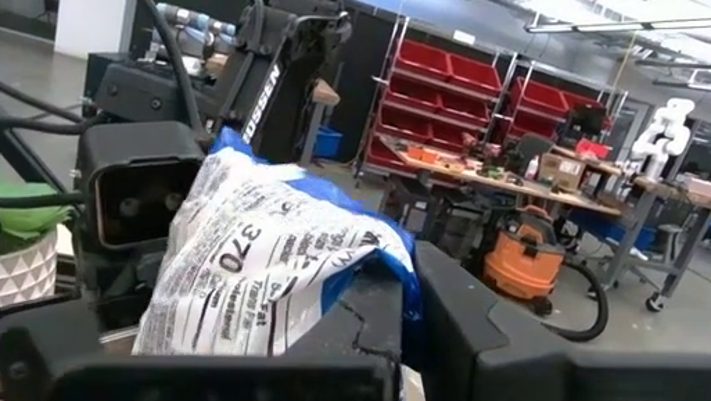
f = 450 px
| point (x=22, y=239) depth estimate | 39 centimetres |
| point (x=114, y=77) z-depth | 25 centimetres |
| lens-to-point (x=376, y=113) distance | 419 centimetres |
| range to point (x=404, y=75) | 417 centimetres |
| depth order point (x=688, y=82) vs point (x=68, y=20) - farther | Point (x=688, y=82) |
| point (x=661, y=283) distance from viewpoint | 362 centimetres |
